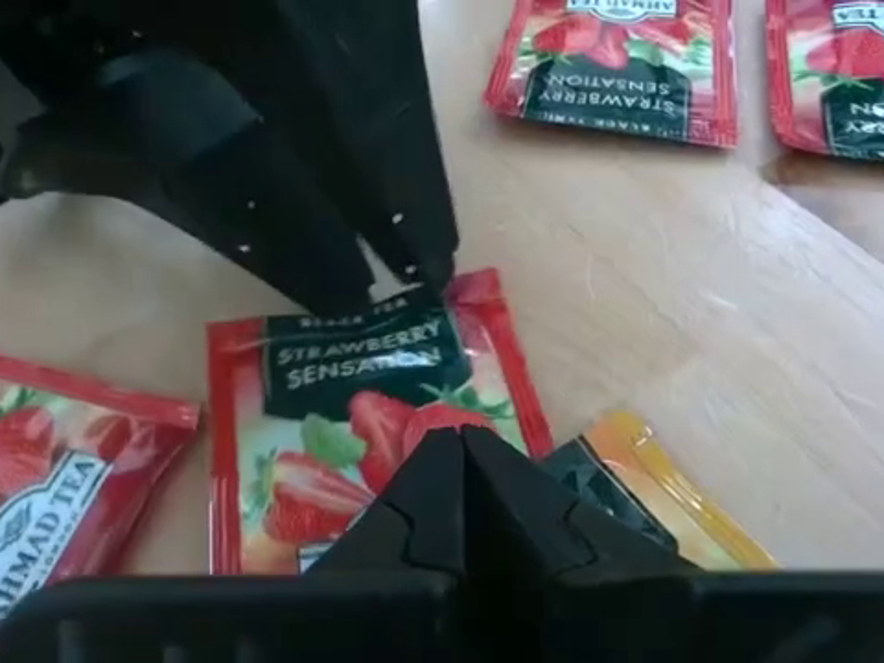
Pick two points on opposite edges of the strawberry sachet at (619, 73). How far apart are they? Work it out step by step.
True size ≈ 6.4 cm
Edge pixels: (492, 73), (733, 73)
Size in the image = 733 - 492 = 241 px
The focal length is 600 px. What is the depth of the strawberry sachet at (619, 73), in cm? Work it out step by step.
Depth = focal length · true size / size in the image = 600 · 6.4 / 241 = 15.9 cm
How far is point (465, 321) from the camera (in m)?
0.126
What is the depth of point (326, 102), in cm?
9.5
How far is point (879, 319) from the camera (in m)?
0.117
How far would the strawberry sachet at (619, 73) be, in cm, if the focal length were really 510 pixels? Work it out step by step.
Depth = focal length · true size / size in the image = 510 · 6.4 / 241 = 13.5 cm
